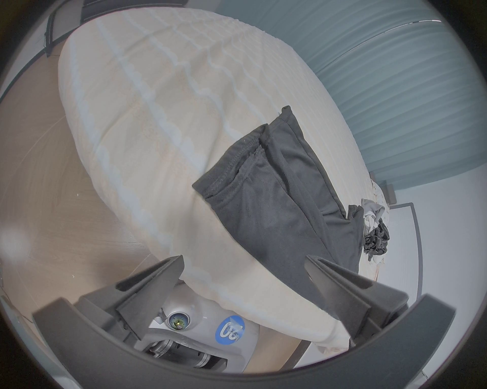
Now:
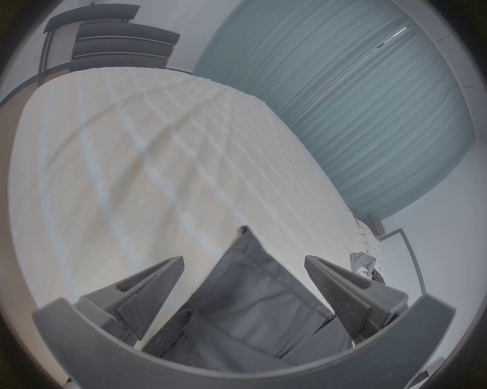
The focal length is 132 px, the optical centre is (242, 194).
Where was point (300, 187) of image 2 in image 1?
[323, 118]
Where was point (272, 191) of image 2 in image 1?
[299, 106]
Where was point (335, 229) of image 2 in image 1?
[351, 169]
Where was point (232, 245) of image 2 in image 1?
[272, 120]
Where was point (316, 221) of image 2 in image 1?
[335, 149]
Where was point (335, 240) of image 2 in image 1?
[350, 175]
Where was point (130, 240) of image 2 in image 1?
[203, 90]
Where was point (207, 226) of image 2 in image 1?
[254, 102]
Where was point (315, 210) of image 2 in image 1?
[335, 141]
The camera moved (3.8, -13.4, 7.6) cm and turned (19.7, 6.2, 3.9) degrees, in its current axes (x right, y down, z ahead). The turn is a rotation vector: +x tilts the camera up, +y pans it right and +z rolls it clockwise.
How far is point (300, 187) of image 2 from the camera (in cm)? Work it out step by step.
In image 1: (323, 118)
Lens distortion: too large to triangulate
Estimated depth ≈ 48.0 cm
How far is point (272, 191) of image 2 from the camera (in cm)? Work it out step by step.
In image 1: (299, 106)
Lens distortion: too large to triangulate
Estimated depth ≈ 33.5 cm
